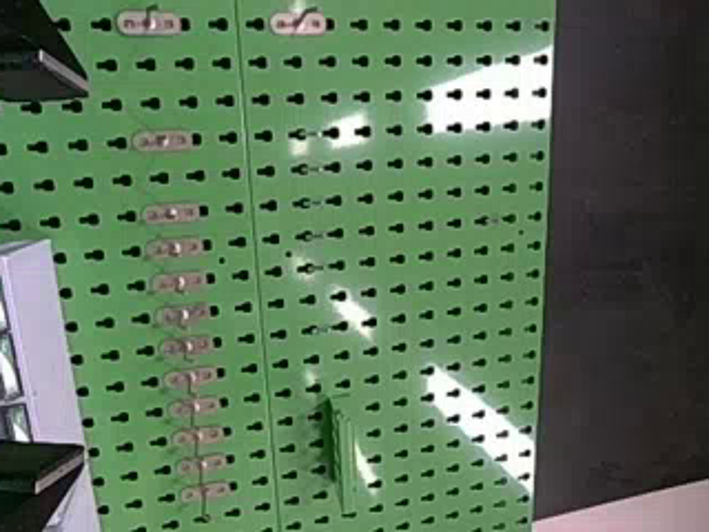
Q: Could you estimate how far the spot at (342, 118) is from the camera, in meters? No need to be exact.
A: About 0.70m from the camera.
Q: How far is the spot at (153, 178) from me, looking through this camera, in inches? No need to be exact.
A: 26in, roughly.
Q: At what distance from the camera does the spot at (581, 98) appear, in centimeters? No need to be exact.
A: About 88cm.
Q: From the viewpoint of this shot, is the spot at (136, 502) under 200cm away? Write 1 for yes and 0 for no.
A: 1
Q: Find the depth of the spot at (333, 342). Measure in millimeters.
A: The spot at (333, 342) sits about 763mm away.
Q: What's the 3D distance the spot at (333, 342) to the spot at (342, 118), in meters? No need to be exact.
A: I'd say 0.34m.
